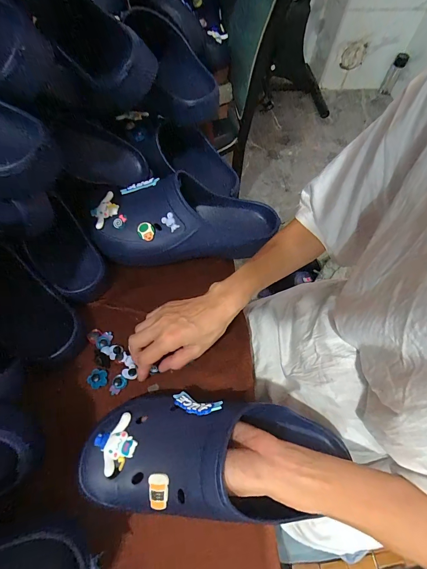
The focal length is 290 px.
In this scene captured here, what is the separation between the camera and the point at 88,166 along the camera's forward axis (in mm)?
481

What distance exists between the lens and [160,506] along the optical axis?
0.278 metres

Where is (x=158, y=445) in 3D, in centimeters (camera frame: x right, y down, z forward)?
(-5.7, 16.6, 30.3)

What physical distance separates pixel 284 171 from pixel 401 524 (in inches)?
59.25

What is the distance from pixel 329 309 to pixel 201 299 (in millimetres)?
200

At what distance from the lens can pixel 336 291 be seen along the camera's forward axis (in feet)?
1.558

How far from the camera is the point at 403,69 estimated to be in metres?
1.811

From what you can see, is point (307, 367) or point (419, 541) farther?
point (307, 367)

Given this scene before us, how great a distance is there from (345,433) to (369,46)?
7.041ft

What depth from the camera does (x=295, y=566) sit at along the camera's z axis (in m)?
0.455

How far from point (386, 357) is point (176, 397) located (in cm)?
22.5

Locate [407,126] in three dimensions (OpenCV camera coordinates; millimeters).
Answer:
(168, -137, 257)

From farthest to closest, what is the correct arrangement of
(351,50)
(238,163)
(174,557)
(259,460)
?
(351,50)
(238,163)
(174,557)
(259,460)

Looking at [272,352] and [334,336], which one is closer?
[334,336]

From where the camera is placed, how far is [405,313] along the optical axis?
9.33 inches

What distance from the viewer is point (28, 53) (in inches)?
14.89

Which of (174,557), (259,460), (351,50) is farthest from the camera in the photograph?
(351,50)

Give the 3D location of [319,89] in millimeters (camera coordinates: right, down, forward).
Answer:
(647, -1197, 1813)

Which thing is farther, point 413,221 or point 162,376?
point 162,376

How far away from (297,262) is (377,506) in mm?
279

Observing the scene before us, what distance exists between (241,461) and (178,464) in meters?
0.062

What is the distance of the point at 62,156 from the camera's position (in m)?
0.441

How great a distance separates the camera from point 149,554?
31.7 centimetres
